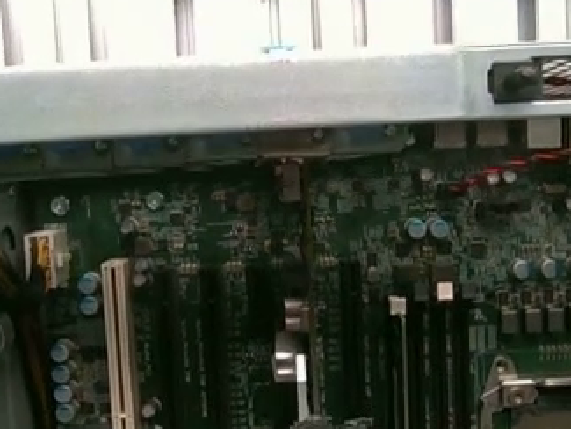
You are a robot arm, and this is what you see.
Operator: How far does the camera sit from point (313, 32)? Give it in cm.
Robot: About 32.1 cm
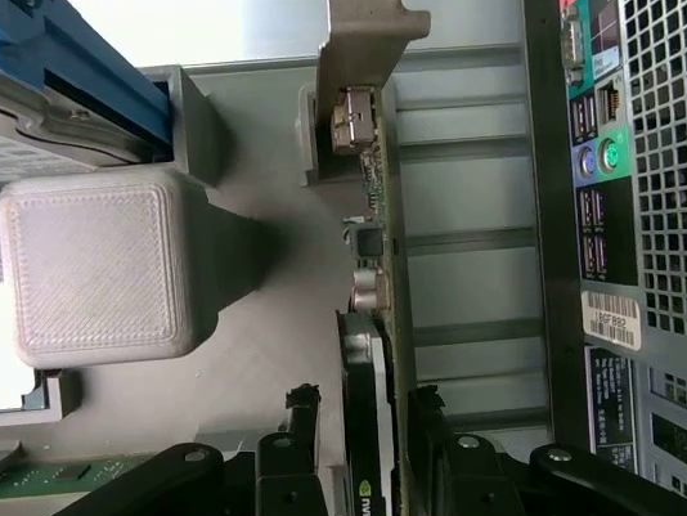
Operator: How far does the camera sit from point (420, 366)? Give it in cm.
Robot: About 22.2 cm
